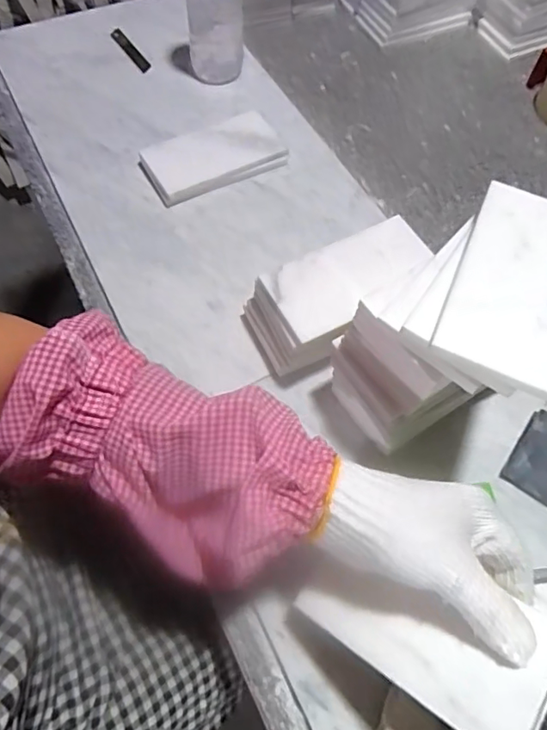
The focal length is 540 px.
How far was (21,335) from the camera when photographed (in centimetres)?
31.5

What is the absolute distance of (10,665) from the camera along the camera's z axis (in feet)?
0.89

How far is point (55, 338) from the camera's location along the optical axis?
12.00 inches

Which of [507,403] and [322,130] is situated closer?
[507,403]

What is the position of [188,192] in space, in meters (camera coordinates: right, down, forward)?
(-0.093, -0.193, 0.585)

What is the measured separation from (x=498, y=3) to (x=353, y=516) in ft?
2.52

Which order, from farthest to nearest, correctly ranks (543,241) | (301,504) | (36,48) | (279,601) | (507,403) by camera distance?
1. (36,48)
2. (507,403)
3. (279,601)
4. (543,241)
5. (301,504)

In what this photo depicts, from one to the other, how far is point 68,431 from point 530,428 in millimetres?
374

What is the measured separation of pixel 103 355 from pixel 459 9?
764 millimetres

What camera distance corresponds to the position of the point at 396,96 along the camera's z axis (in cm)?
70.2

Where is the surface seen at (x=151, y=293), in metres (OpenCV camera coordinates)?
(-0.120, -0.074, 0.534)

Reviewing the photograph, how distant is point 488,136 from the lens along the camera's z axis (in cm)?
65.9

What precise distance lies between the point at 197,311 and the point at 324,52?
46.6 cm

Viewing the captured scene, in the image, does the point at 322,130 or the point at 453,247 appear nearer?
the point at 453,247

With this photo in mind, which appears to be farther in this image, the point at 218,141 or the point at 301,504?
the point at 218,141

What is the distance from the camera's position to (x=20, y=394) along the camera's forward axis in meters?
0.30

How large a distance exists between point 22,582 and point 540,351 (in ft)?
1.06

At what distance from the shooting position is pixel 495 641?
295mm

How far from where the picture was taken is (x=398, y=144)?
65.6 cm

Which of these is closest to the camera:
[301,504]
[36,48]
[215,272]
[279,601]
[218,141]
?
[301,504]

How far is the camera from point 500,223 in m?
0.36

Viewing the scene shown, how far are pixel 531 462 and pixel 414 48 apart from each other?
0.62 m

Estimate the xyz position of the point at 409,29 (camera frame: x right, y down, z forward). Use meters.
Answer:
(0.197, -0.488, 0.752)
